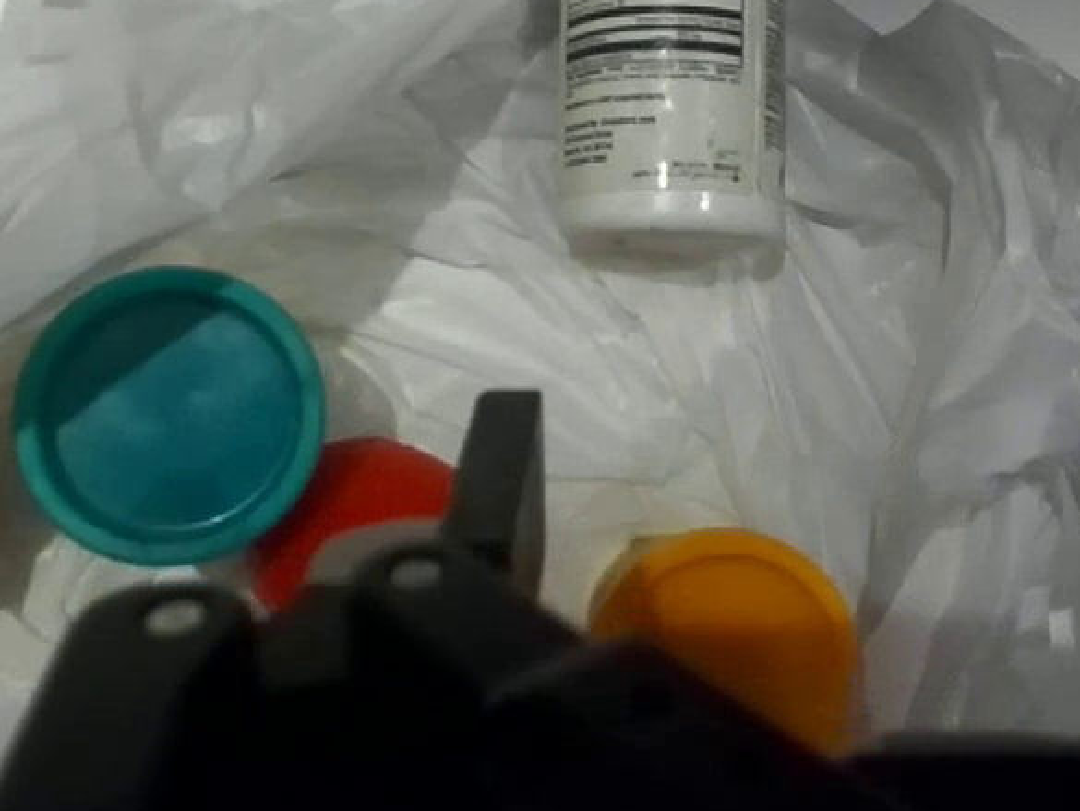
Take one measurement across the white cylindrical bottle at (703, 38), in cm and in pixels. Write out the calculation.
Real span: about 4.4 cm
Endpoints: (559, 36), (786, 40)
Apparent span = sqrt((786 - 559)^2 + (40 - 36)^2) = 227 px
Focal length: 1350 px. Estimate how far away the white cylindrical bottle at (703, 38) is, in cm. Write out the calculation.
Distance from the camera = focal length * real span / apparent span = 1350 * 4.4 / 227 = 26.2 cm
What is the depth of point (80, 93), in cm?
20.9
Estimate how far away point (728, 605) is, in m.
0.244
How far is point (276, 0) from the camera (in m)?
0.225
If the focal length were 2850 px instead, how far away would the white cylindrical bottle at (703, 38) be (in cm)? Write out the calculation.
Distance from the camera = focal length * real span / apparent span = 2850 * 4.4 / 227 = 55.2 cm
